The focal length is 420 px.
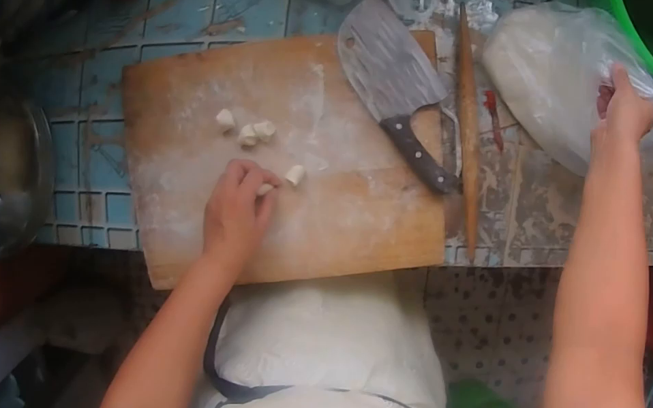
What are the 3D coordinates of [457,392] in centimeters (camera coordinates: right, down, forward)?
(48.4, 72.4, 143.4)

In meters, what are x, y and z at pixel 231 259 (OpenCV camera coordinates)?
(-0.104, 0.058, 0.445)

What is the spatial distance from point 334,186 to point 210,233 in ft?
0.521

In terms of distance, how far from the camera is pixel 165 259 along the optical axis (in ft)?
1.711

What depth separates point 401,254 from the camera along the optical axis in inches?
20.66

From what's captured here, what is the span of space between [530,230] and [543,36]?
0.274 metres

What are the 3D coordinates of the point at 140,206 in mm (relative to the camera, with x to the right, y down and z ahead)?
(-248, 1, 516)

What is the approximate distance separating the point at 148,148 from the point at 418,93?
0.340 m

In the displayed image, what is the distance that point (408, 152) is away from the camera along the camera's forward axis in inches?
18.83

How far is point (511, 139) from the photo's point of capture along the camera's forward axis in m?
0.519

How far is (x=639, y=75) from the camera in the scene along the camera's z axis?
0.365 metres

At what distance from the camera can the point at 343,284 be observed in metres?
0.597

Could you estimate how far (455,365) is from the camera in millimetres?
1427

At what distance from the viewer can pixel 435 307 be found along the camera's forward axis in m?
1.386

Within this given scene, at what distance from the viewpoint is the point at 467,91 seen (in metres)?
0.488

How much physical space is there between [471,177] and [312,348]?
28.7cm
